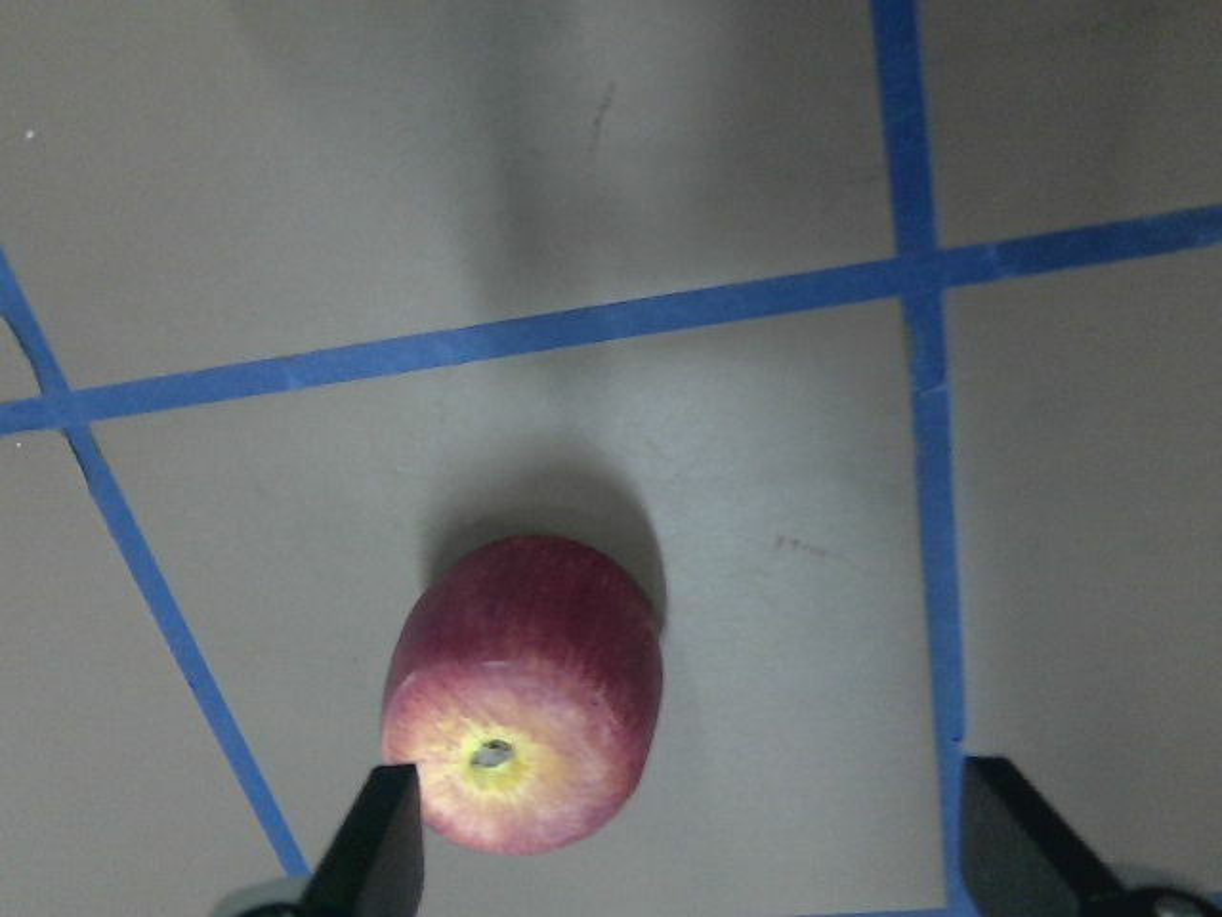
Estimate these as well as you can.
Question: Where in the image do you see the apple, and how far from the camera (in millimeters)? Answer in JSON.
Answer: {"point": [526, 698], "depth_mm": 207}

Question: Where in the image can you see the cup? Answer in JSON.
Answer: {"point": null}

